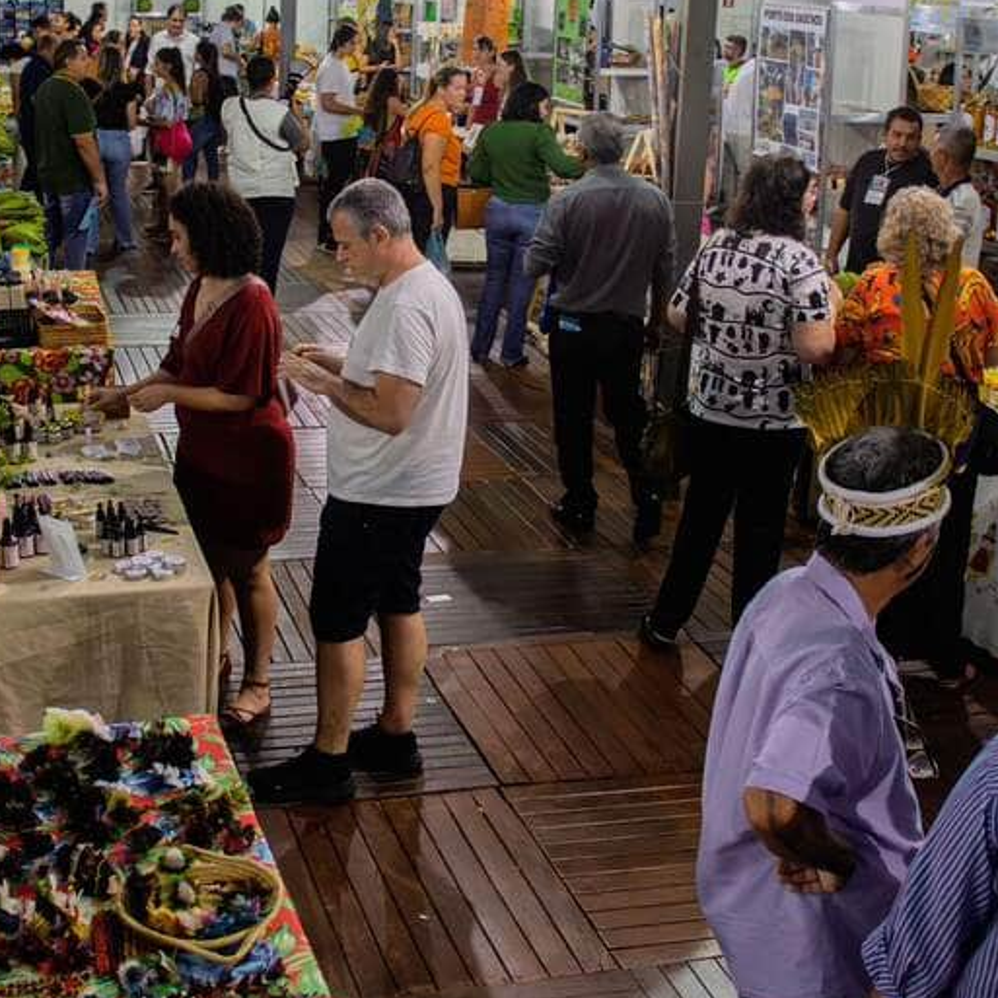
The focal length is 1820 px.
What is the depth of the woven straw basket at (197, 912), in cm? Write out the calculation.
Endpoints: (110, 896), (284, 896)
Actual size ≈ 25.7 cm
Apparent size = 284 - 110 = 174 px
Distance = focal length * actual size / apparent size = 1820 * 25.7 / 174 = 268.8 cm
